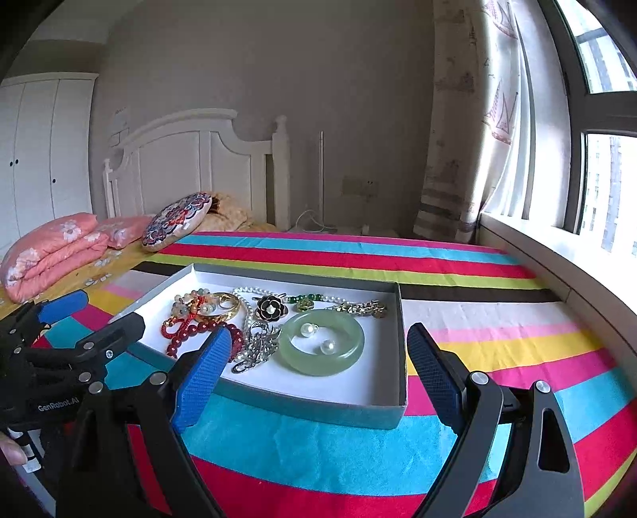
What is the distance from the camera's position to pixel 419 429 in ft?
0.454

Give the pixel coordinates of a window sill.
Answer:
(557, 259)

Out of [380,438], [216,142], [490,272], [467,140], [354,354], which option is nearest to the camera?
[380,438]

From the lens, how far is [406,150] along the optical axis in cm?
101.5

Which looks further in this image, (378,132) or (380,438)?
(378,132)

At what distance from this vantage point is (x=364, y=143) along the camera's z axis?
103.9cm

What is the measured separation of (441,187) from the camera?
785 millimetres

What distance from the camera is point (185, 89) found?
40.25 inches

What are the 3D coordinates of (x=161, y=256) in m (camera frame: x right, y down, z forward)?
(-0.345, -0.015, 0.450)

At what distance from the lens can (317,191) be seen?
1160 millimetres

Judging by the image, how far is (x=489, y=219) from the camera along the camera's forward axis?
57.2 centimetres

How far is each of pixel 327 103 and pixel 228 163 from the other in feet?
1.930

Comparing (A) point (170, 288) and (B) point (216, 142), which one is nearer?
(A) point (170, 288)

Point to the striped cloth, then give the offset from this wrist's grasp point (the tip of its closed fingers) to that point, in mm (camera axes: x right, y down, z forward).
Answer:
[458,318], offset (166, 30, 131)

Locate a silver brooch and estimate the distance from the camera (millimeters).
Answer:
[259, 342], 212 millimeters

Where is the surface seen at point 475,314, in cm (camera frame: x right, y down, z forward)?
(19.8, 6.5, 26.5)

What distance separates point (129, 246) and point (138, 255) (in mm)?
231

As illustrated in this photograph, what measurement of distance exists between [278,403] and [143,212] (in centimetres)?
176.4

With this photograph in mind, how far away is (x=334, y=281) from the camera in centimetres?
29.8

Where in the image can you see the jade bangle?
[350, 352]

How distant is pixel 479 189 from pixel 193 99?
1.475 m
